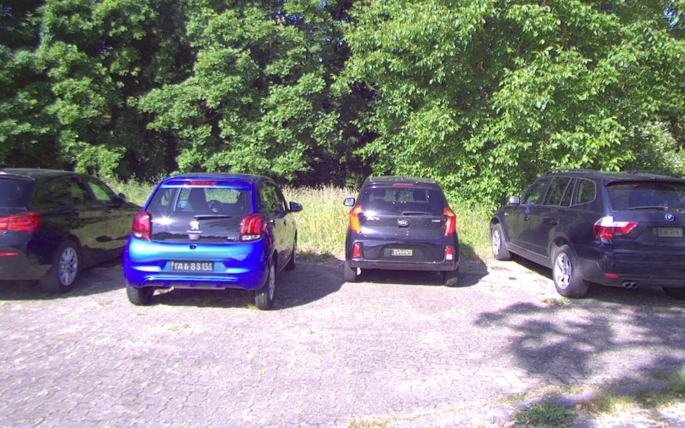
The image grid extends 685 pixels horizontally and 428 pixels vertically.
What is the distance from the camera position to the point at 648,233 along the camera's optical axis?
246 inches

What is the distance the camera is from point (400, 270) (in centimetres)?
769

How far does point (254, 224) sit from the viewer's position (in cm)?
558

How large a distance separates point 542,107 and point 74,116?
15.9 meters

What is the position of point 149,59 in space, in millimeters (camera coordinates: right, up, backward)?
(-7666, 5911, -20267)

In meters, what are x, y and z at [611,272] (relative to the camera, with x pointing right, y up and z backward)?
(3.21, -0.67, -6.17)

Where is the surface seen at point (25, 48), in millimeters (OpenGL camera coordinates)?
(-11006, 5531, -17652)

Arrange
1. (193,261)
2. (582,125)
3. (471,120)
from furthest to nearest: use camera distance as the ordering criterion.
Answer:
(471,120)
(582,125)
(193,261)

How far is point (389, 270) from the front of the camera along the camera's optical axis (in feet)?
26.0

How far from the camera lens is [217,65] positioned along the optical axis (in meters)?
18.4

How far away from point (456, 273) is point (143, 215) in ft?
14.7

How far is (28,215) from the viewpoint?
577 cm

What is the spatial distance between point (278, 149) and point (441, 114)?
662 cm

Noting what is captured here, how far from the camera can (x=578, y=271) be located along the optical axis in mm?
6595

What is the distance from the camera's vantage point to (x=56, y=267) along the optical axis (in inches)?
240

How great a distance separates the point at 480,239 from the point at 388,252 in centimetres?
408

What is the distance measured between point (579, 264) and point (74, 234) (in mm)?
6381

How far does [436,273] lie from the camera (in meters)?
7.78

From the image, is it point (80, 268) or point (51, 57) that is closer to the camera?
point (80, 268)

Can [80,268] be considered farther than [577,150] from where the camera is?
No

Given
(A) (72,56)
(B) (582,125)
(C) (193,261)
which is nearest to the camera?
(C) (193,261)

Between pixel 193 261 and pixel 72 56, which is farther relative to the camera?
pixel 72 56

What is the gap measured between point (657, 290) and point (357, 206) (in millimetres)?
4275
